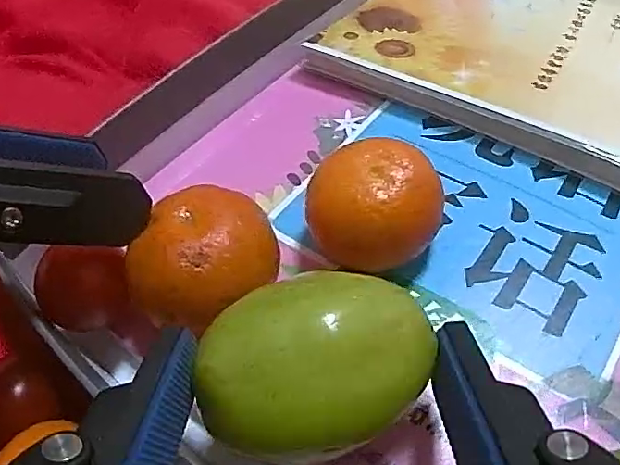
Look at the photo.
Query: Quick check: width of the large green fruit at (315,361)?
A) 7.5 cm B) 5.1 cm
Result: B) 5.1 cm
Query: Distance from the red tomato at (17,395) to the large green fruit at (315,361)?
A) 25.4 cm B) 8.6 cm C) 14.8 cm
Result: B) 8.6 cm
